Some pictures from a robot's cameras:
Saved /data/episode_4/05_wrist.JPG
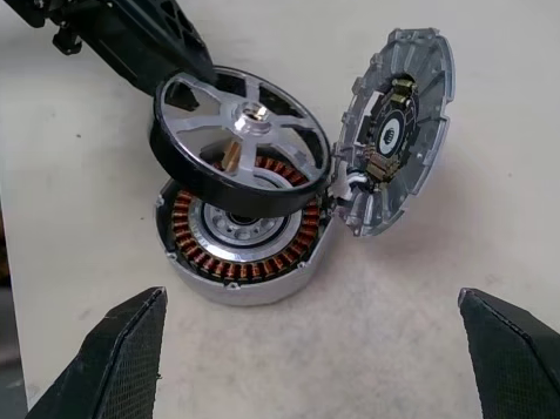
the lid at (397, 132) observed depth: 195 millimeters
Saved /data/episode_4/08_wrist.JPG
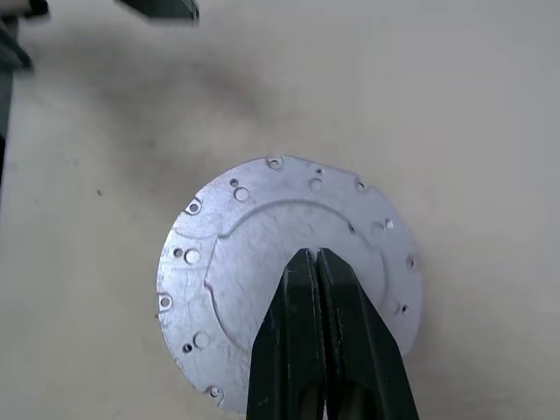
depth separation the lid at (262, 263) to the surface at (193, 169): 107 millimeters
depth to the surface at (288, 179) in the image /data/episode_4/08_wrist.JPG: 113 millimeters
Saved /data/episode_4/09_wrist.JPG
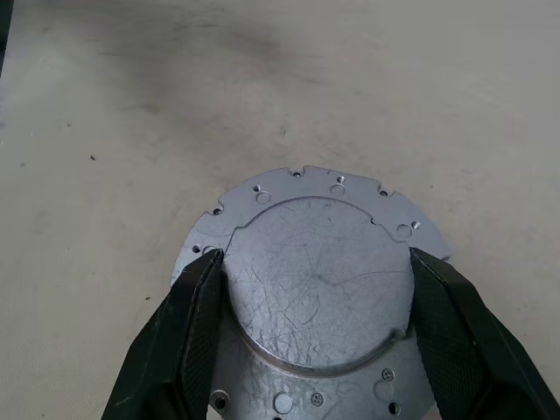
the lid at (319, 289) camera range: 92 millimeters
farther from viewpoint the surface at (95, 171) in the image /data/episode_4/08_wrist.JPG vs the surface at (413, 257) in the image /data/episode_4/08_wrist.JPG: the surface at (95, 171) in the image /data/episode_4/08_wrist.JPG
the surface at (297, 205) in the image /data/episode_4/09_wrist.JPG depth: 108 millimeters
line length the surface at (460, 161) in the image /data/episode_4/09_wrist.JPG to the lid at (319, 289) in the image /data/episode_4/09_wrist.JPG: 118 millimeters
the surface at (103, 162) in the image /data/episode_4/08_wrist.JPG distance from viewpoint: 214 millimeters
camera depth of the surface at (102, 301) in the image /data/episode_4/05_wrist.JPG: 224 millimeters
